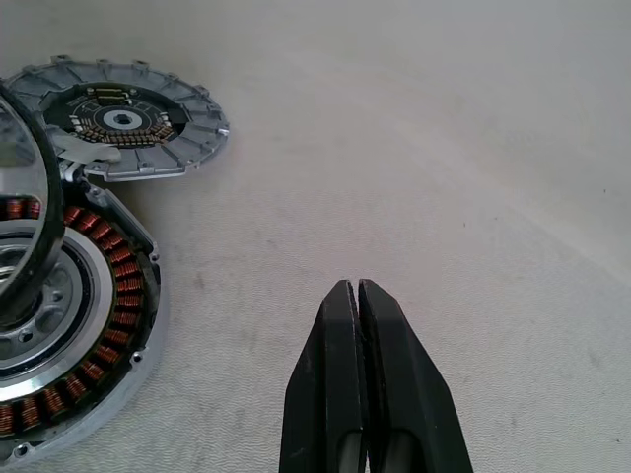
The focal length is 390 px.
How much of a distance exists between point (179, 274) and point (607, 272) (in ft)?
0.795

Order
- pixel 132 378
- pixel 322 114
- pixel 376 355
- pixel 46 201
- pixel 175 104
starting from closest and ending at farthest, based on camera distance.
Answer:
pixel 376 355 → pixel 46 201 → pixel 132 378 → pixel 175 104 → pixel 322 114

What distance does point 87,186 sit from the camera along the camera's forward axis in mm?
137

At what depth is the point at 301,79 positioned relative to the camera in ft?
0.819

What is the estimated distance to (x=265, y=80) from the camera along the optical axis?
0.240 metres

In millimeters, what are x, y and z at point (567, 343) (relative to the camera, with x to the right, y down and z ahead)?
(131, 55, 194)

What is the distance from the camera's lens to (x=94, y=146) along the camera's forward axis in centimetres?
14.7

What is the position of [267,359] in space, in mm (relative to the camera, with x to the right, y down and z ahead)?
(-17, 49, 153)

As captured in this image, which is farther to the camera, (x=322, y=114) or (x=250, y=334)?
(x=322, y=114)

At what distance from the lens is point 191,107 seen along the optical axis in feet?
0.624

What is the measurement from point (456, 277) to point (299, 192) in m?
0.092

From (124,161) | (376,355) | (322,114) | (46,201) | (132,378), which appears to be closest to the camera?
(376,355)

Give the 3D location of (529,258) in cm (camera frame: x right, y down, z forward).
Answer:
(12.5, 1.4, 21.8)

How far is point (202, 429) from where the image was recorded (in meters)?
0.136

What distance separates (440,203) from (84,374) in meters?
0.189

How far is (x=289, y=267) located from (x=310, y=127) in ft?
0.313

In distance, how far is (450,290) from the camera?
19.3cm

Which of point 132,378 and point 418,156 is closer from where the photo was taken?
point 132,378

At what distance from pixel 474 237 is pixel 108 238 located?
0.182 metres

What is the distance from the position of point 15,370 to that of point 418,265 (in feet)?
0.543

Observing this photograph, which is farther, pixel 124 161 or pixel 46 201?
pixel 124 161

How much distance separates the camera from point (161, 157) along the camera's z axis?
0.159 metres

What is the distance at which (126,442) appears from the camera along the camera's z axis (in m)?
0.129
